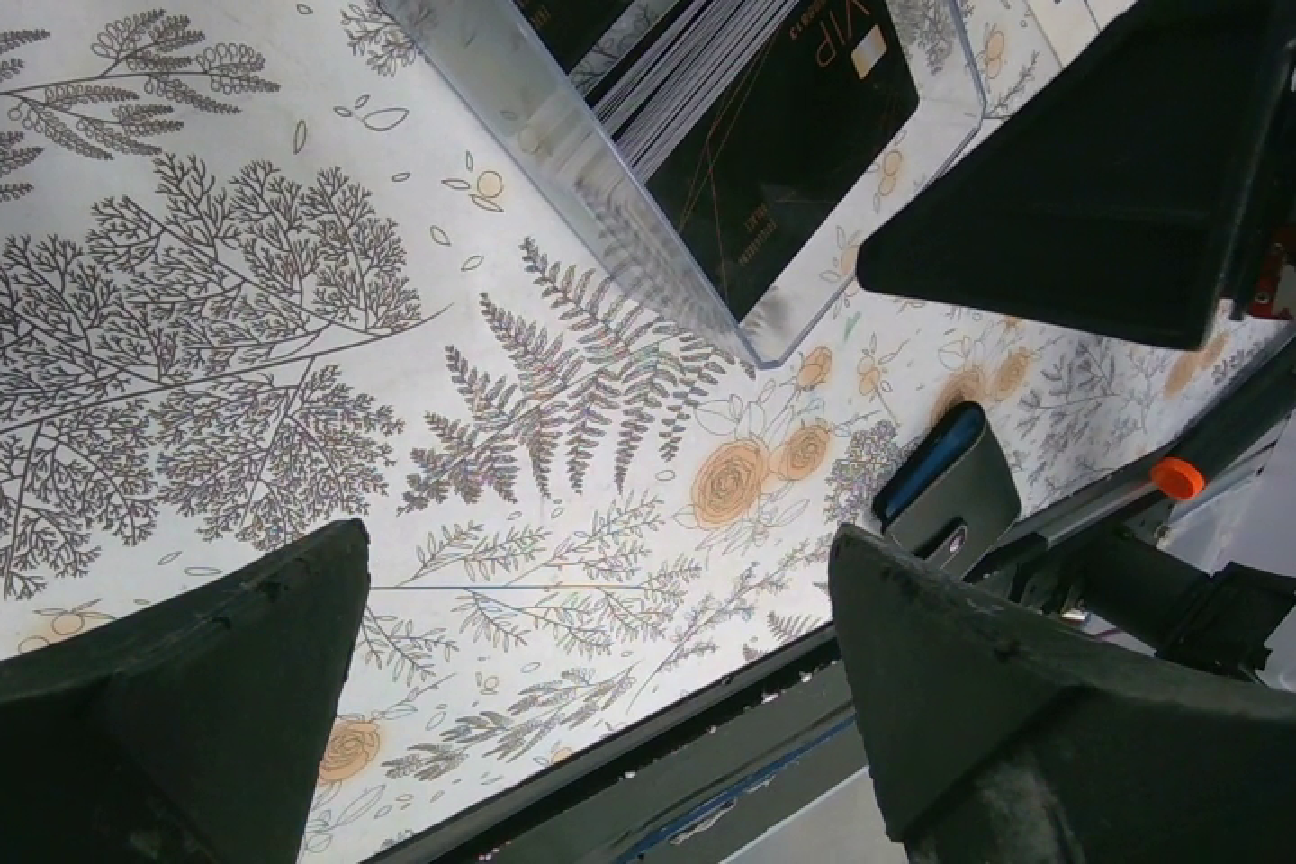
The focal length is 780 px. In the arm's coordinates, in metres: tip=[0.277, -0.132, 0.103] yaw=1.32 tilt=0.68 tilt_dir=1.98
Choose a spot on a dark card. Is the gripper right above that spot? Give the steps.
Dark card: pixel (807, 116)
Spot straight below the gripper: (414, 378)
Error right in the image: about 0.095 m
Error up in the image: about 0.069 m
Image right, in the arm's axes = (cos(yaw), sin(yaw)) = (cos(1.32), sin(1.32)) = (0.248, 0.969)
Image up, in the arm's axes = (-sin(yaw), cos(yaw)) = (-0.969, 0.248)
Move = error right * image right + error up * image up = 0.095 * (0.248, 0.969) + 0.069 * (-0.969, 0.248) = (-0.043, 0.109) m
Goal = tip + move = (0.277, -0.132) + (-0.043, 0.109) = (0.234, -0.023) m
Distance to move = sqrt((-0.043)^2 + 0.109^2) = 0.117 m
Lined up (within 0.02 m)? 0.117 >= 0.02, so no
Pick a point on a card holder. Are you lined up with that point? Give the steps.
Card holder: pixel (949, 503)
Spot straight below the gripper: (414, 378)
Error right in the image: about 0.262 m
Error up in the image: about -0.121 m
Image right, in the arm's axes = (cos(yaw), sin(yaw)) = (cos(1.32), sin(1.32)) = (0.248, 0.969)
Image up, in the arm's axes = (-sin(yaw), cos(yaw)) = (-0.969, 0.248)
Move = error right * image right + error up * image up = 0.262 * (0.248, 0.969) + (-0.121) * (-0.969, 0.248) = (0.182, 0.224) m
Goal = tip + move = (0.277, -0.132) + (0.182, 0.224) = (0.459, 0.092) m
Distance to move = sqrt(0.182^2 + 0.224^2) = 0.289 m
Lined up (within 0.02 m)? 0.289 >= 0.02, so no
